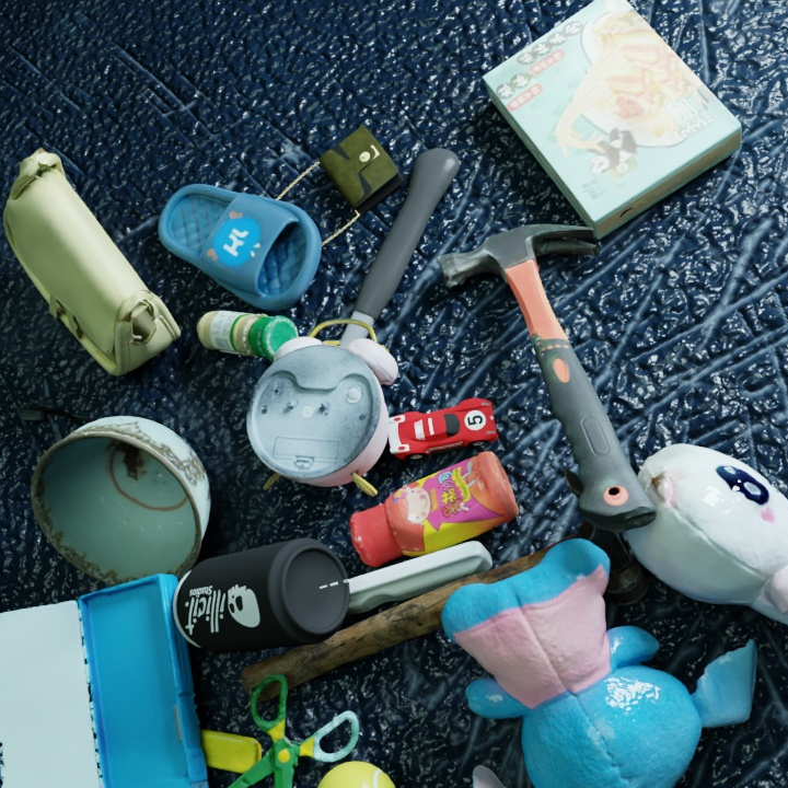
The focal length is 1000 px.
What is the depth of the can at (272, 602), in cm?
80.6
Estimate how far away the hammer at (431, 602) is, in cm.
78.6
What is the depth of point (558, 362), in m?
0.763
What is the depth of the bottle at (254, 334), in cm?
93.3
